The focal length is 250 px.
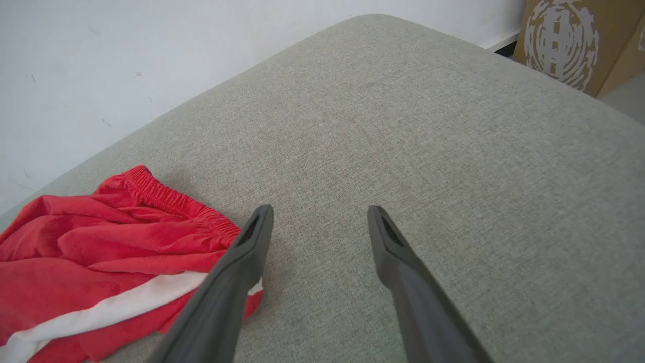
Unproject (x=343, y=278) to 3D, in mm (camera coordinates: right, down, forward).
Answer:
(15, 62, 155)

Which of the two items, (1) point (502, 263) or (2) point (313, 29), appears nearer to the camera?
(1) point (502, 263)

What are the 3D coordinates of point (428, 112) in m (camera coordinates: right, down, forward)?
(0.094, -0.059, 0.216)

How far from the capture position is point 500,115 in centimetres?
19.6

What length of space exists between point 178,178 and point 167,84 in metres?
0.35

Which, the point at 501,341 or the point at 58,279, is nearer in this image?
the point at 501,341

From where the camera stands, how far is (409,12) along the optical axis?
0.56 metres

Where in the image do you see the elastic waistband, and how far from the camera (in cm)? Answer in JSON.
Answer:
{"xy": [172, 199], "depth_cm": 20.4}

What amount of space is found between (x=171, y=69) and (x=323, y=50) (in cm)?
32.2

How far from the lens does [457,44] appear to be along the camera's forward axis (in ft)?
0.91

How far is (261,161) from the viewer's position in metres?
0.23

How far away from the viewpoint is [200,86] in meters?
0.52

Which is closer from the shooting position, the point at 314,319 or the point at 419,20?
the point at 314,319

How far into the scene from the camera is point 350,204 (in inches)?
7.11

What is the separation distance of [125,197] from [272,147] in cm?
13.5

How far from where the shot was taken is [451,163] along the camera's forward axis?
0.591ft

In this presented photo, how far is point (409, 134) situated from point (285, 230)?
0.413 feet

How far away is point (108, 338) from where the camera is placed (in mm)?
155
